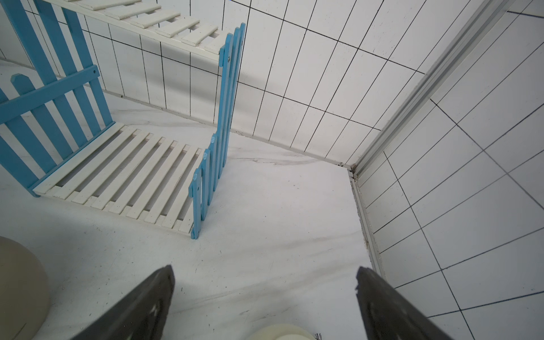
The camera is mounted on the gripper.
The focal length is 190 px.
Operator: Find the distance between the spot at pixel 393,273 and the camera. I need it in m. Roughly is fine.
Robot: 0.45
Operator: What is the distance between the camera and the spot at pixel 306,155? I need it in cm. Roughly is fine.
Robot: 67
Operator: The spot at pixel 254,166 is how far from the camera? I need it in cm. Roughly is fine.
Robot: 52
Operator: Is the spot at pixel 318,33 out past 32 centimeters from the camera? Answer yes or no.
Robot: Yes.
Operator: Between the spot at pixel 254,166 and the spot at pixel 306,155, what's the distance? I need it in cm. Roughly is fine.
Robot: 23
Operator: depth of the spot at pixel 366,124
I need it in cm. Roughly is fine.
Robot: 56
